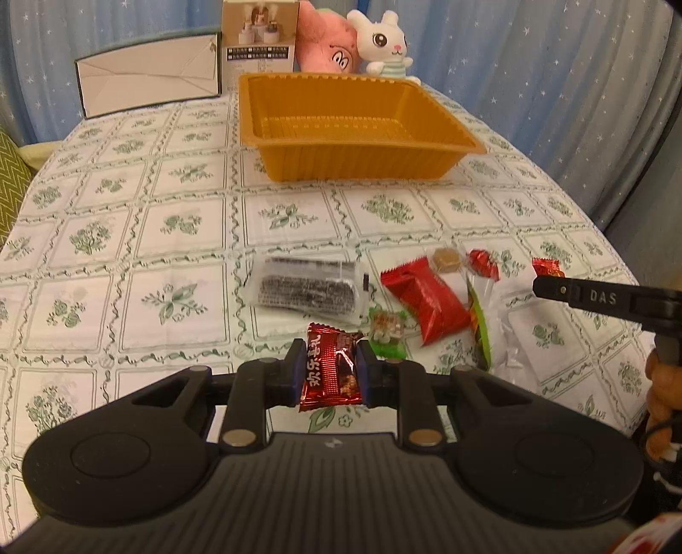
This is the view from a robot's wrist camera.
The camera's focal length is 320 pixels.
depth from camera for the pink plush near x=325, y=43 48.0cm
Estimate depth: the white box near x=149, y=81. 40.8cm
What's the straight distance from the floral tablecloth near x=170, y=222 over to the small red candy near x=484, y=264? 28.8cm
I'd like the distance from the camera to the printed carton near x=260, y=38. 43.3cm
If I'm looking through this camera, how far away is the orange tray near x=366, y=166? 32.5cm
40cm: is the floral tablecloth near x=170, y=222 farther than that from the camera? no
What distance separates the large red packet near x=426, y=305 from the point at x=586, y=234? 34.8cm
